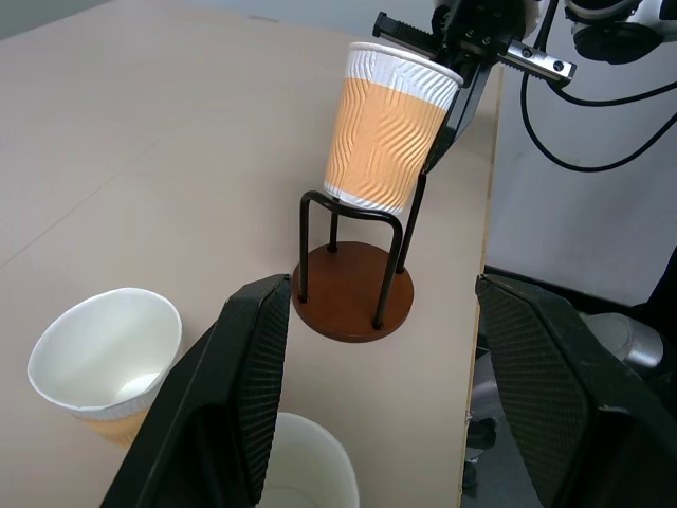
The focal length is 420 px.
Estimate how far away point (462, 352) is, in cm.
33.4
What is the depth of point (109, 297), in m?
0.247
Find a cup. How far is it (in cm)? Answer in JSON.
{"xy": [102, 360], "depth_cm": 25.5}
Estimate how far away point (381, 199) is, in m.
0.263
